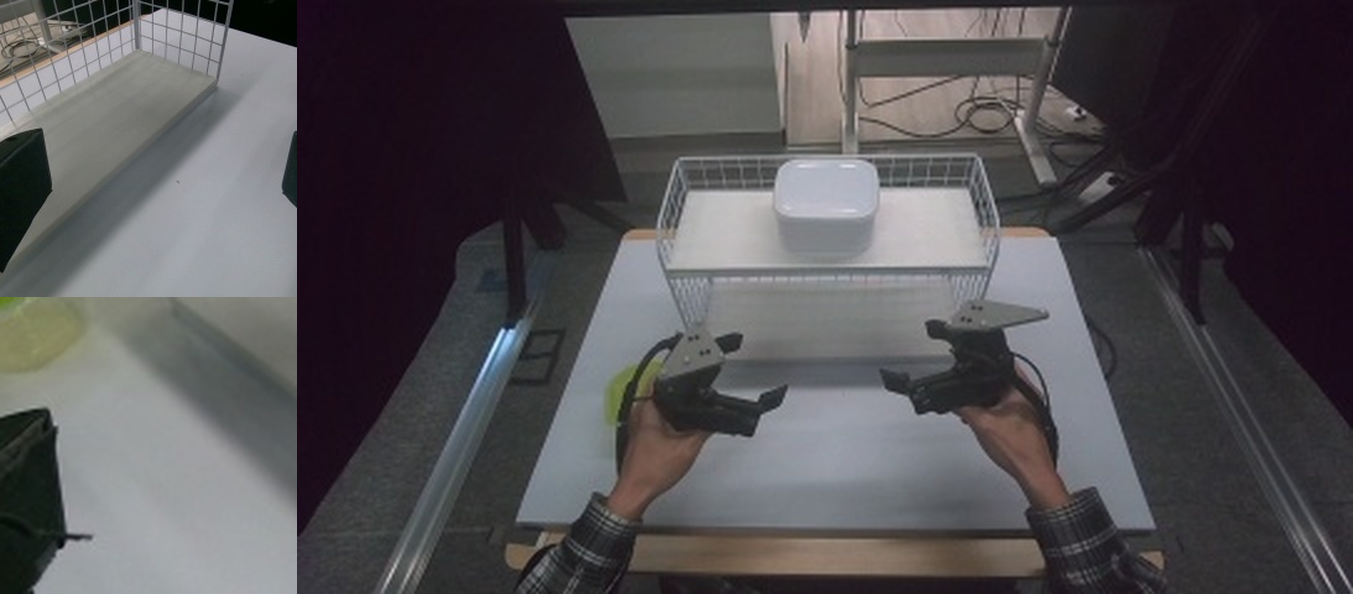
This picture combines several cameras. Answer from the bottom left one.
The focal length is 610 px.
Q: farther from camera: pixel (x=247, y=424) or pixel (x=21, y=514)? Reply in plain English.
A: Pixel (x=247, y=424) sits farther back.
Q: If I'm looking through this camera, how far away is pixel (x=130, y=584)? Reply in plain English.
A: 0.285 metres, roughly.
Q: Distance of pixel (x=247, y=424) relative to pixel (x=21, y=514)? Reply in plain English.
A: Straight line: 0.253 metres.
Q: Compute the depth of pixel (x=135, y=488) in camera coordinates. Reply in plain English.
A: Roughly 0.319 metres.
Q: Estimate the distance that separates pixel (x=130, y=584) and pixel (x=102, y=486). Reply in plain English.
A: 0.061 metres or so.
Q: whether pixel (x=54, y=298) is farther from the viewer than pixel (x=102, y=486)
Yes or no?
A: yes
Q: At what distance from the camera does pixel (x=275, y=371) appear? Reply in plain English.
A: Roughly 0.323 metres.
